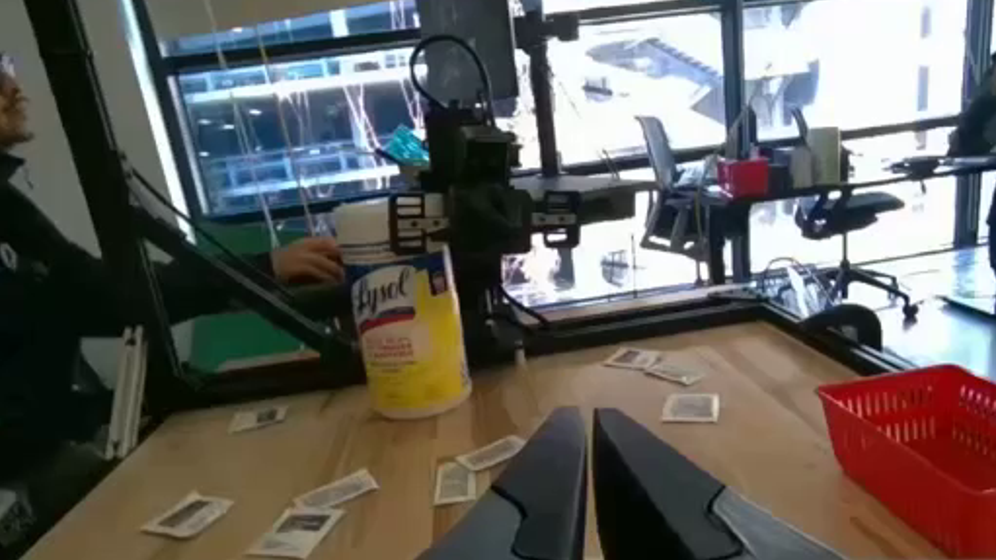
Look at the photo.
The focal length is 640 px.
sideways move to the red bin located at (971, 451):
right by 11.6 inches
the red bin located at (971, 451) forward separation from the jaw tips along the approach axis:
11.2 inches
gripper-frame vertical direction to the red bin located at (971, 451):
down
